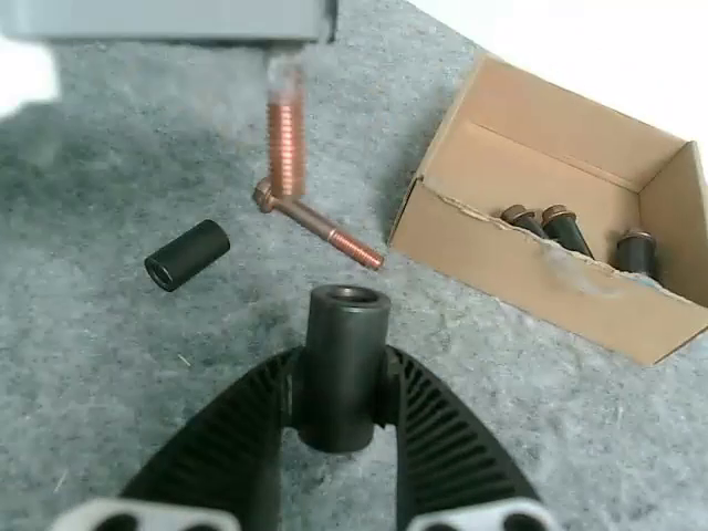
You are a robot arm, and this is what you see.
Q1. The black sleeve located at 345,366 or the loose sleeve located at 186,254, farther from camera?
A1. Of the black sleeve located at 345,366 and the loose sleeve located at 186,254, the one farther from the camera is the loose sleeve.

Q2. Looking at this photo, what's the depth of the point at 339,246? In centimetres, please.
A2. The camera sees the point at 339,246 at a depth of 25.1 centimetres.

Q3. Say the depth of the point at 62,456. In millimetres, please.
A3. Looking through the camera, the point at 62,456 is about 167 millimetres away.

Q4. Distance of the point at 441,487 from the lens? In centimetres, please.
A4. Seen from the camera, the point at 441,487 lies at a depth of 8.3 centimetres.

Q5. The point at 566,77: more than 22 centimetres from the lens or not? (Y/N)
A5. Y

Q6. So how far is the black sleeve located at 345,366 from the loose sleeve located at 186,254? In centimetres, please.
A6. Between the black sleeve located at 345,366 and the loose sleeve located at 186,254, the distance is 13.1 centimetres.

